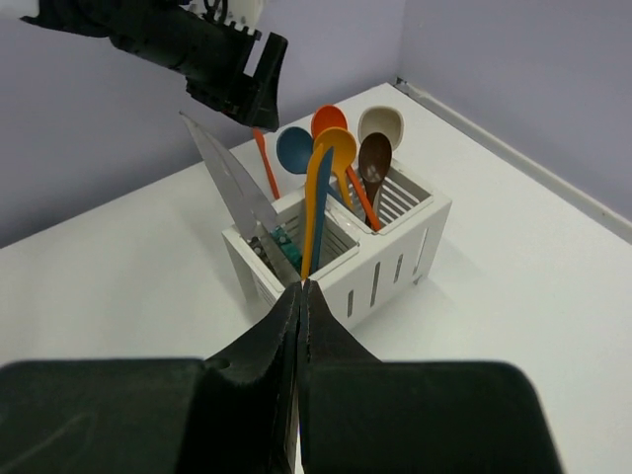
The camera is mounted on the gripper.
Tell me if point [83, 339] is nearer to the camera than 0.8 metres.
Yes.

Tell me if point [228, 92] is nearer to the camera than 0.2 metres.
No.

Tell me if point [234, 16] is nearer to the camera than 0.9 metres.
Yes.

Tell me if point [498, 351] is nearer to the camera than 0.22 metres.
No.

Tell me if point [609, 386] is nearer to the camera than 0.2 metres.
No.

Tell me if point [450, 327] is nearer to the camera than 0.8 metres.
Yes.

